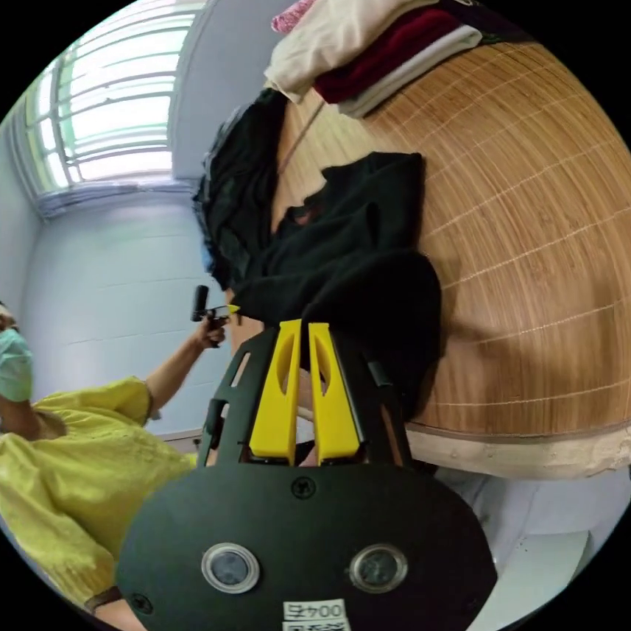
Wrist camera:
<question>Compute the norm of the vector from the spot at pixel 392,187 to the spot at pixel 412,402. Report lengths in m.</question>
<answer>0.278</answer>
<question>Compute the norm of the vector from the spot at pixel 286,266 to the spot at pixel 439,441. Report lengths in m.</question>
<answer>0.496</answer>
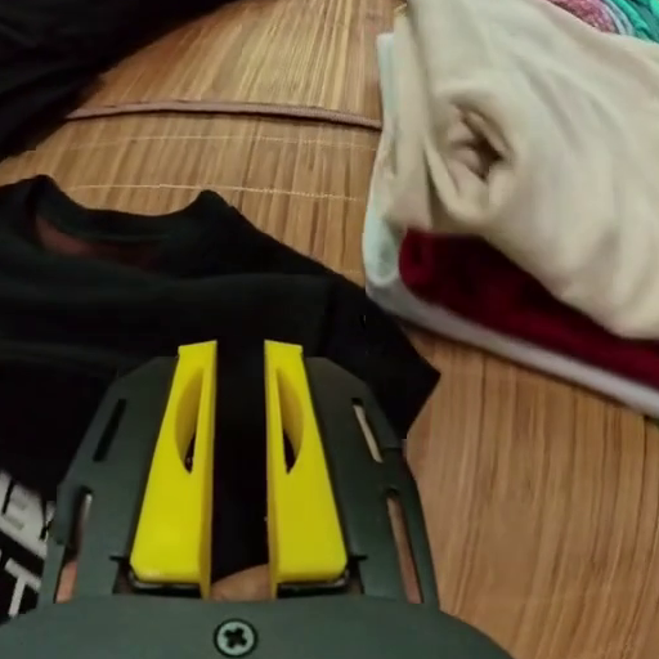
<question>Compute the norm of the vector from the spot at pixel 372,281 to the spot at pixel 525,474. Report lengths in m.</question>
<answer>0.186</answer>
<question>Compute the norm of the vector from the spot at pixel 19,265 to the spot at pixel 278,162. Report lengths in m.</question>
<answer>0.241</answer>
